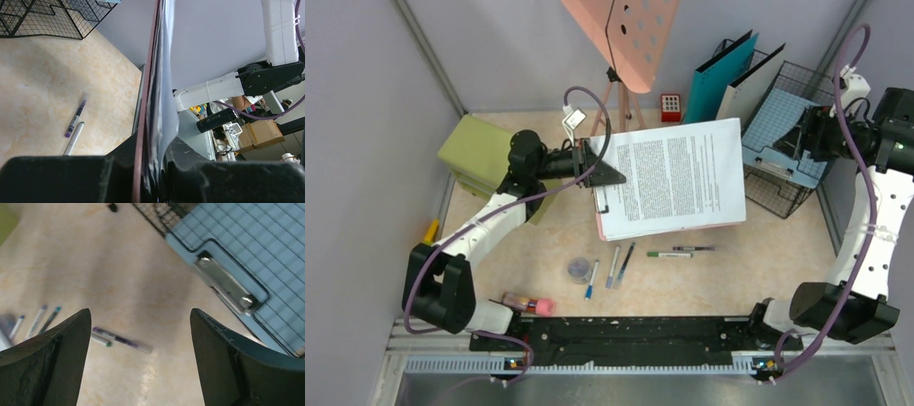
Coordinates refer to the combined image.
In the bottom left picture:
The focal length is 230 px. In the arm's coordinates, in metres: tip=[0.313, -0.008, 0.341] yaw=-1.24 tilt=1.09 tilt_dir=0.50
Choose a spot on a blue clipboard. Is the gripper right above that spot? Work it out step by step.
Blue clipboard: at (293, 231)
Going straight down, the gripper lands at: (194, 320)
Gap right in the picture ≈ 0.141 m
Gap up in the picture ≈ 0.104 m
Picture right, in the arm's axes = (cos(yaw), sin(yaw)) = (cos(-1.24), sin(-1.24)) = (0.325, -0.946)
Picture up, in the arm's axes = (-sin(yaw), cos(yaw)) = (0.946, 0.325)
Move = gap right × picture right + gap up × picture up = 0.141 × (0.325, -0.946) + 0.104 × (0.946, 0.325) = (0.144, -0.100) m
Target = tip + move = (0.313, -0.008) + (0.144, -0.100) = (0.457, -0.108) m
Length of the move = √(0.144² + (-0.100)²) = 0.175 m
Lined up (within 0.02 m)? 0.175 ≥ 0.02, so no
